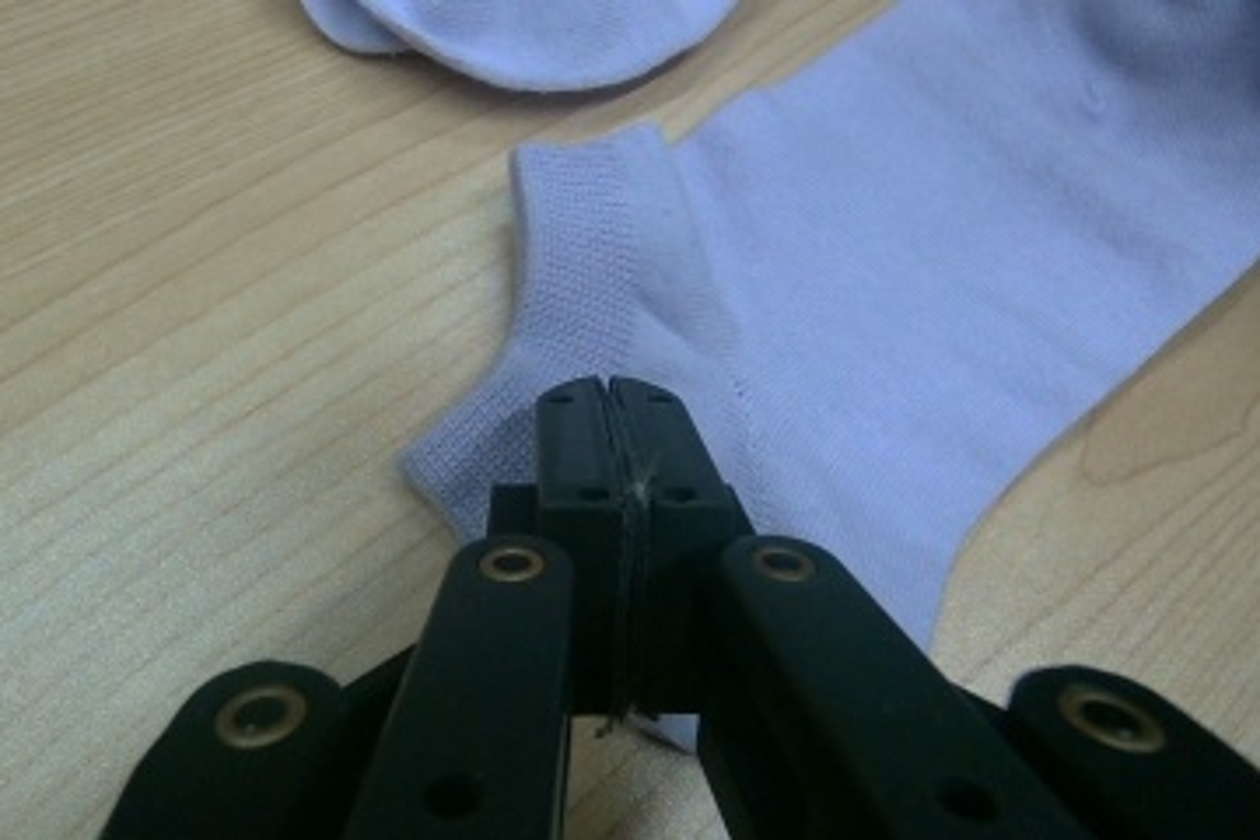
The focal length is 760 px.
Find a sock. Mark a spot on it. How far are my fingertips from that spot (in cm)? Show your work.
Where the fingertips would meet: at (597, 470), depth ~ 11.4 cm
Sock: at (946, 222), depth ~ 13.9 cm
Forward = object depth - fingertip depth = 13.9 - 11.4 = 2.5 cm
Right of the fingertips ~ 6.7 cm
Down from the fingertips ~ -4.4 cm
Total distance = sqrt(forward**2 + right**2 + down**2) = sqrt(2.5**2 + 6.7**2 + (-4.4)**2) = 8.4 cm
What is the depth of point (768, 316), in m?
0.126
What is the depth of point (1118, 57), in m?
0.157
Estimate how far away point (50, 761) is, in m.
0.092
